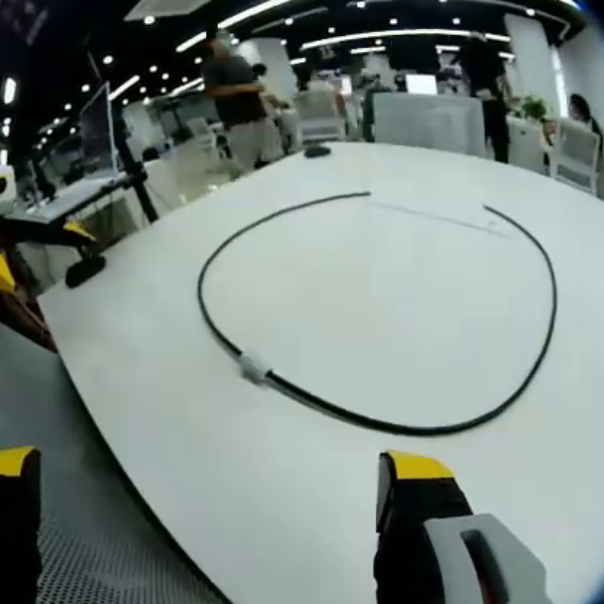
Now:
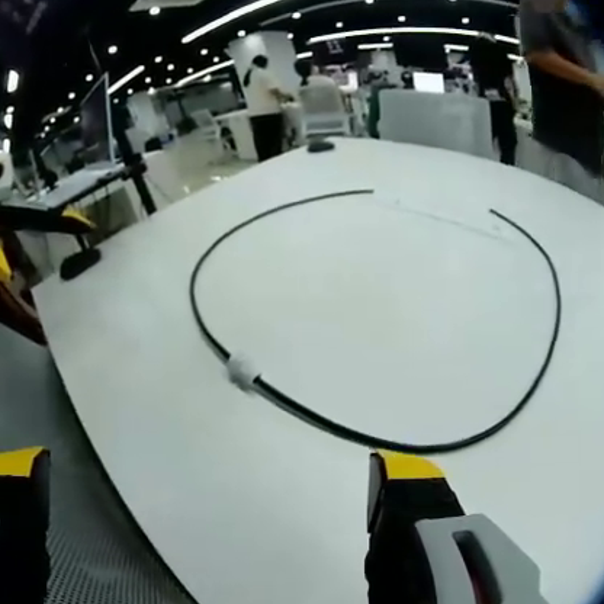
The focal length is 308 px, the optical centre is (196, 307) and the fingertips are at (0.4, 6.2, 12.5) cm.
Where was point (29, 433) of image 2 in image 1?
[44, 437]
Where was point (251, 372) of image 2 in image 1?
[263, 367]
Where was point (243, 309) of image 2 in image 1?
[250, 309]
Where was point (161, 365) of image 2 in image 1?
[173, 364]
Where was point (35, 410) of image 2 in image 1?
[49, 414]
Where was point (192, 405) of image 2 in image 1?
[206, 402]
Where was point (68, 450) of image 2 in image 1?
[84, 454]
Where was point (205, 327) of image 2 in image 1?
[215, 327]
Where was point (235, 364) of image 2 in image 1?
[247, 360]
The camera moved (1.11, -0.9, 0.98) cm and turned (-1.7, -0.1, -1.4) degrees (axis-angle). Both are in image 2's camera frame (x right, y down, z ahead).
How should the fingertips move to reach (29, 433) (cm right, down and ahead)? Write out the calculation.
In image 1: (44, 437)
Lens distortion: too large to triangulate
Depth ≈ 26.6 cm
Right of the camera ≈ -17.3 cm
Down from the camera ≈ 13.1 cm
Offset = (right, down, depth) - fingertips = (-17.3, 13.1, 26.6) - (0.4, 6.2, 12.5) = (-17.7, 6.9, 14.1) cm
Would closing now pinch that exact spot? no
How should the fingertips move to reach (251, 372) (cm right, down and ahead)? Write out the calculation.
In image 1: (263, 367)
Lens distortion: small
With the camera's turn undone = (263, 367) rotated by (1.7, 0.1, 1.4) degrees = (262, 359)
Shift in y = 359 - 372 = -13 px
Pixels from centre = 359 - 307 = 52 px
Depth = (focal length × move down - pixels from centre × move ahead) / shift = (308 × (-0.9) - 52 × 0.98) / (-13) = (-277.2 - 50.96) / (-13) = -328.16 / (-13) = 25.2 cm
Right of the camera ≈ 4.7 cm
Down from the camera ≈ 5.5 cm
Offset = (right, down, depth) - fingertips = (4.7, 5.5, 25.2) - (0.4, 6.2, 12.5) = (4.3, -0.7, 12.7) cm
Would closing now pinch that exact spot? no
